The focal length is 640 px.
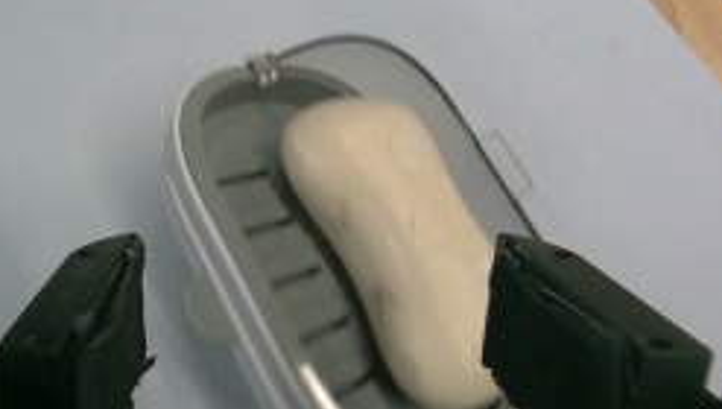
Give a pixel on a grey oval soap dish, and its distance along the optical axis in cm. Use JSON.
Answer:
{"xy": [229, 258], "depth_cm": 16.0}

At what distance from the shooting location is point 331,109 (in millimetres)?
185

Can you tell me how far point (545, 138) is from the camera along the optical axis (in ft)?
0.85

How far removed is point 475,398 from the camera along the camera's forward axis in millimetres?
165

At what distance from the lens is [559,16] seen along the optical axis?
284mm

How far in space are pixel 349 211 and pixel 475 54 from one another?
12.1 centimetres

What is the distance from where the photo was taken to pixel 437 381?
0.16 metres

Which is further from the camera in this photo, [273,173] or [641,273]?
[641,273]

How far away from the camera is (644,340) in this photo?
0.244 ft

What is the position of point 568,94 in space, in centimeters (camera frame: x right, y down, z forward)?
(8.0, -4.3, 27.0)

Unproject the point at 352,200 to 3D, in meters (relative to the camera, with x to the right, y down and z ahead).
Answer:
(-0.003, -0.001, 0.174)

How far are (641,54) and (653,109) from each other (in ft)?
0.09

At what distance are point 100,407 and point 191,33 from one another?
0.641 ft

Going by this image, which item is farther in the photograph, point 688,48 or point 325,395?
point 688,48

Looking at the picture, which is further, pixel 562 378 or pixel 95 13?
pixel 95 13

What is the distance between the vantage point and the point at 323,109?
185 mm

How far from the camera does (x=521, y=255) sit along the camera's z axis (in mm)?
97
